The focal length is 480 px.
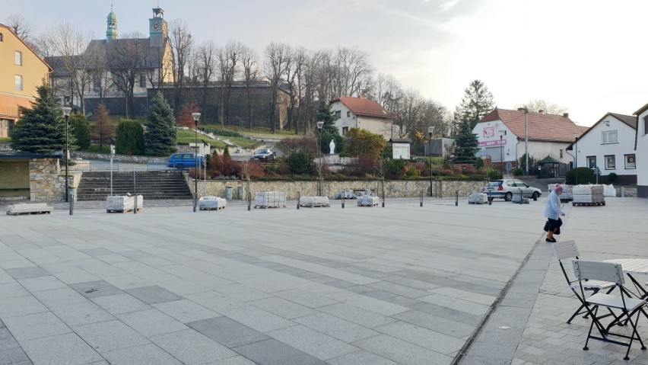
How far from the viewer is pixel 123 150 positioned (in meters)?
47.8

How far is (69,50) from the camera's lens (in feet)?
229

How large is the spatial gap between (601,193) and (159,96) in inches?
1654

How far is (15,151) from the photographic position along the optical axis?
34.9 m

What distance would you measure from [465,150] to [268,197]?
34204 millimetres

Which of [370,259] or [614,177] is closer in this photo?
[370,259]

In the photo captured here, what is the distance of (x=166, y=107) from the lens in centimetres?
5009

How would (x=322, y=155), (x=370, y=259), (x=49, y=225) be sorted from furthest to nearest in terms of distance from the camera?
(x=322, y=155), (x=49, y=225), (x=370, y=259)

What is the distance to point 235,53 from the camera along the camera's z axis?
7900 centimetres

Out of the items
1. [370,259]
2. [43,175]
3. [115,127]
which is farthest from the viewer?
[115,127]

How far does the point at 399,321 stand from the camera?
5.99 metres

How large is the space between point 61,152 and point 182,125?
35.1 m

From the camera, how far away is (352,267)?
373 inches

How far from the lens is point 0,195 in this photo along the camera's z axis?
101ft

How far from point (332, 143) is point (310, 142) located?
235cm

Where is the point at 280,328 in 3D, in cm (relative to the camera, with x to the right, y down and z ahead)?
(-52, 172, 569)

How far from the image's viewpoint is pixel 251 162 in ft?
124

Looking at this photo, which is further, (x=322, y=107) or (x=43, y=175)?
(x=322, y=107)

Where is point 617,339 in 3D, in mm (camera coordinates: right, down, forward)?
(3177, 1698, 5230)

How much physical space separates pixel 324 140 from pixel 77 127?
24671mm

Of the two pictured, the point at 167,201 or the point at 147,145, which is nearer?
the point at 167,201

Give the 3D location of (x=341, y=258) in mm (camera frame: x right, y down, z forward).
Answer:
(389, 1655, 10508)

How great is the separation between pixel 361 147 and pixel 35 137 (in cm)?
2687
